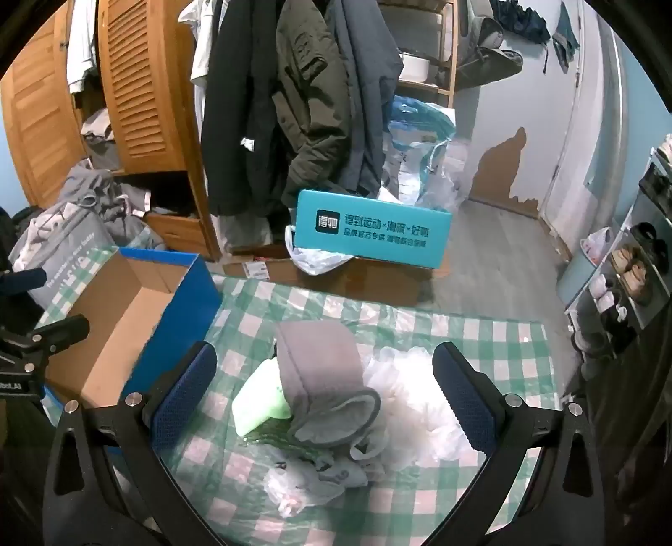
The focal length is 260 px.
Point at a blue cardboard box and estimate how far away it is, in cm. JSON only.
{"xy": [334, 222], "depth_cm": 56.0}
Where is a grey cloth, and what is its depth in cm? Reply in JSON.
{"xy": [318, 357], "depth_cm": 26.9}
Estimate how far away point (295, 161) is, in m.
0.526
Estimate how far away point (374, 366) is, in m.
0.253
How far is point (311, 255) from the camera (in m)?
0.594
